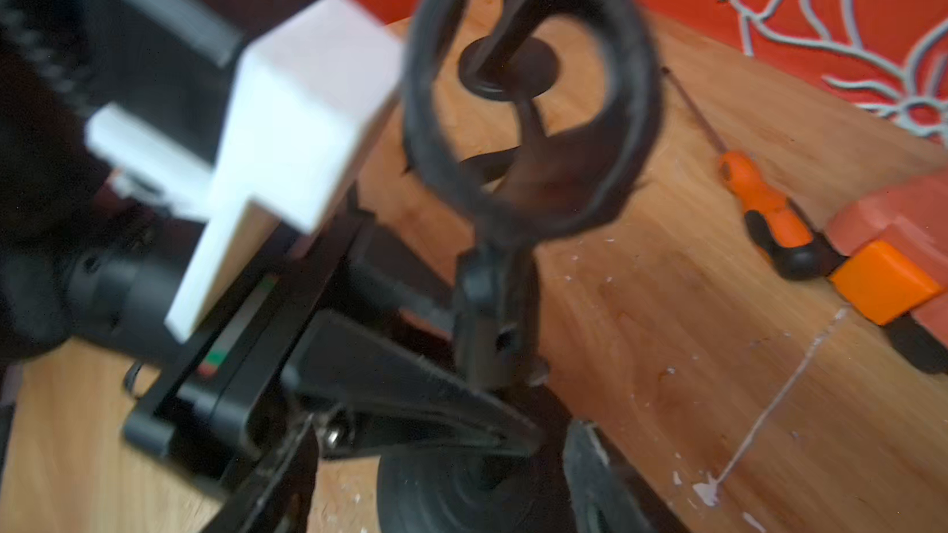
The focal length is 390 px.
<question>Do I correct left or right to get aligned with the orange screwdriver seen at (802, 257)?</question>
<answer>right</answer>
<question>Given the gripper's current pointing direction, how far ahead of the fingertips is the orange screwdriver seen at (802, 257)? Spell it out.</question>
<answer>fifteen centimetres</answer>
